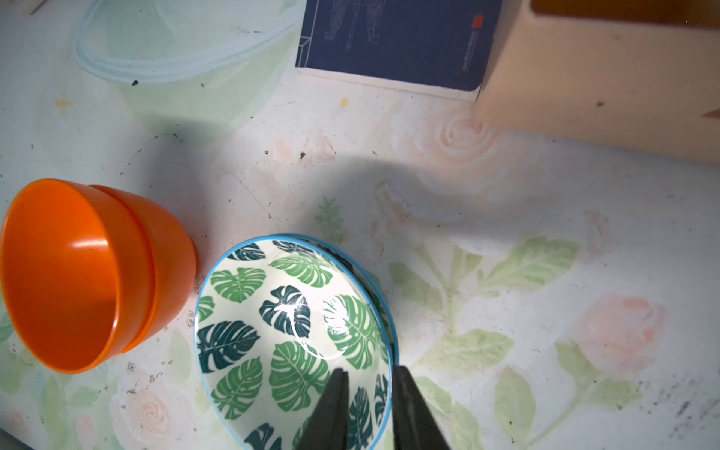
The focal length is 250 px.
What's the length of the vector from the leaf-print bowl located at [281, 312] to point [395, 21], in mm? -> 206 mm
What's the length of the vector from point [456, 237] to point [597, 29], in mm? -> 116 mm
What's the length of the vector from point [223, 209] to point [654, 298], in mm? -> 307 mm
What's the length of the vector from point [129, 68] to point [278, 113], in mm? -> 159 mm
How far does the camera sit from the leaf-print bowl located at [281, 312], in mm? -> 189 mm
What is the depth value of point [278, 113], in mm? -> 200 mm
Measure how much further back point [223, 209] is relative to point [654, 298]. I need it in mm. -> 66 mm
